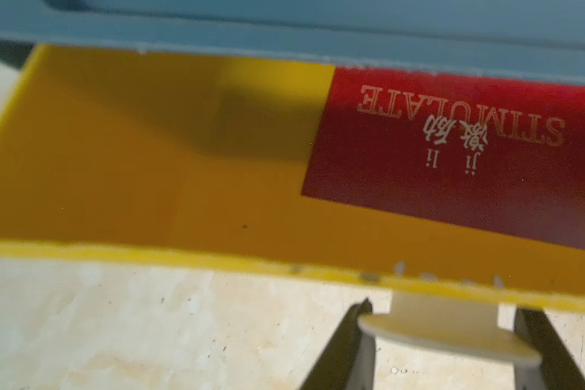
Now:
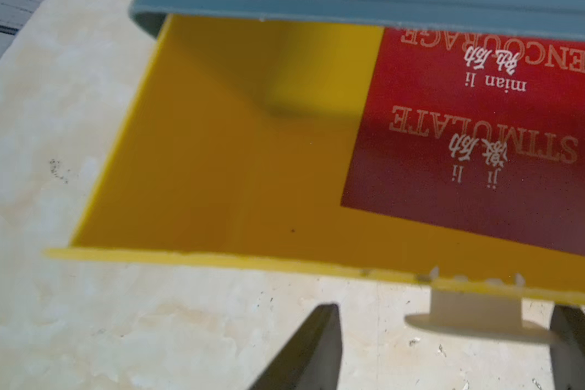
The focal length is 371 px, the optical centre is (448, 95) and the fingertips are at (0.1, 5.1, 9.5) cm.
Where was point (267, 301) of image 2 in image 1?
[219, 350]
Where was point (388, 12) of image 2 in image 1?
[312, 44]
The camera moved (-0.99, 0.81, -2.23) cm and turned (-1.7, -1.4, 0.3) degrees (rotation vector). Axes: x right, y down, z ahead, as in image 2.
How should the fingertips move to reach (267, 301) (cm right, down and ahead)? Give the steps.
Match in image 1: (219, 350)
Lens distortion: small
With the camera's turn undone = (219, 350) rotated by (1.7, 1.4, -0.3) degrees = (237, 332)
Disparity in y = 332 - 301 = 31 px
Pixels from centre = 332 - 95 = 237 px
Depth = (focal length * move down - pixels from centre * move ahead) / disparity = (371 * 0.81 - 237 * (-2.23)) / 31 = (300.51 - (-528.51)) / 31 = 829.02 / 31 = 26.7 cm
Right of the camera: about -13.1 cm
Down from the camera: about 13.7 cm
From the fingertips = (right, down, depth) - fingertips = (-13.1, 13.7, 26.7) - (0.1, 5.1, 9.5) = (-13.2, 8.6, 17.2) cm
Between the fingers? no
